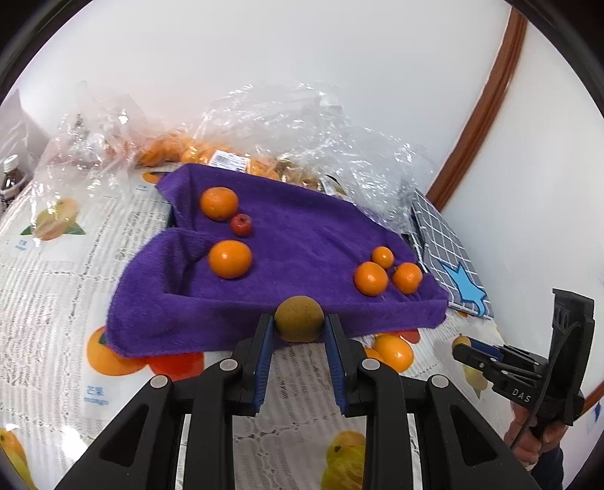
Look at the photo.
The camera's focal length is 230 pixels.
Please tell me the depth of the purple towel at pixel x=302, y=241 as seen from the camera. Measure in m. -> ~0.282 m
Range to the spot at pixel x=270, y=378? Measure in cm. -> ~14.8 cm
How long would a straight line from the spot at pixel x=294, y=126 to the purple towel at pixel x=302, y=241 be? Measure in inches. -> ~9.5 in
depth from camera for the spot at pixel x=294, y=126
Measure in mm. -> ~375 mm
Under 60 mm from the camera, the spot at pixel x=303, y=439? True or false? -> False
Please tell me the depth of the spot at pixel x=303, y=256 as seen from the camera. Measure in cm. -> ~25.9 cm
